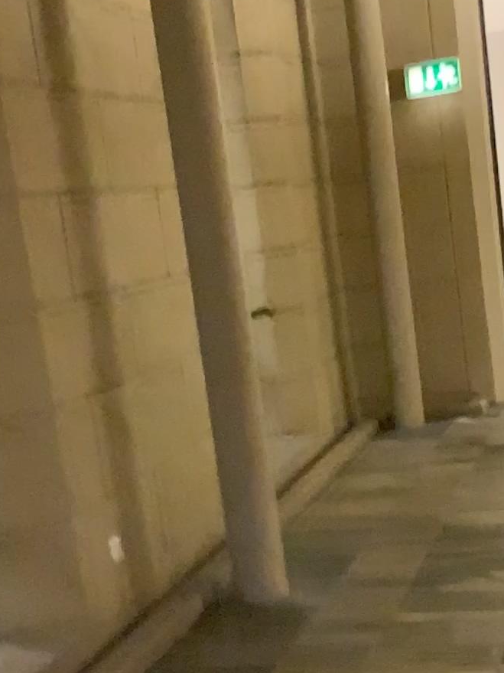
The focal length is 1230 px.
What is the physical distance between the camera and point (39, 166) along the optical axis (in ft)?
14.9

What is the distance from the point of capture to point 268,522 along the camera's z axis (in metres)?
4.95

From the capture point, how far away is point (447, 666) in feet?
12.8

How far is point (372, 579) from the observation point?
4.87 m

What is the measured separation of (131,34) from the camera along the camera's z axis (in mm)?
4932

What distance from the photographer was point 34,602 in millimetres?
4494

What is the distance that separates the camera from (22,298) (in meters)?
4.40

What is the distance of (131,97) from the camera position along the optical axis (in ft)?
16.4
